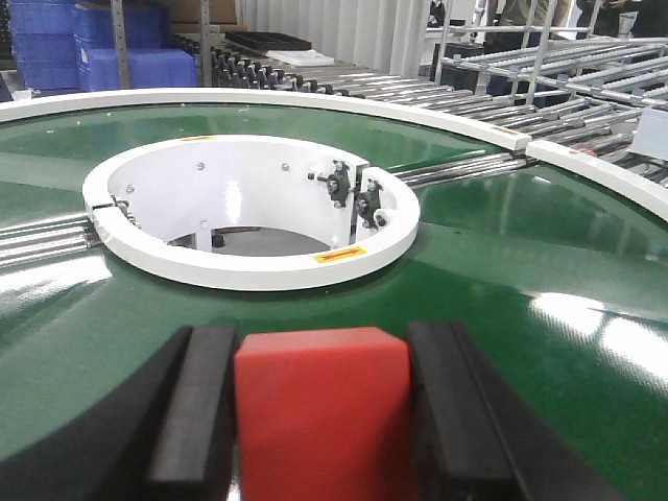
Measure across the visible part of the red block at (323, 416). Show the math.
Real size ≈ 3.5 cm
Edge pixels: (238, 421), (408, 412)
Size in the image = √((408 − 238)² + (421 − 412)²) = 170 px
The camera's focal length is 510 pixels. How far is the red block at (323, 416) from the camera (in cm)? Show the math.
Depth = focal length × real size / size in the image = 510 × 3.5 / 170 = 10.5 cm
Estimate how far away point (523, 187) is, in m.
1.146
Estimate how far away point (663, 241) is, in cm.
93.0
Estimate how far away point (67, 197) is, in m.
0.959
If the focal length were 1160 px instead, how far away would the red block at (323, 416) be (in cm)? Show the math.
Depth = focal length × real size / size in the image = 1160 × 3.5 / 170 = 23.9 cm
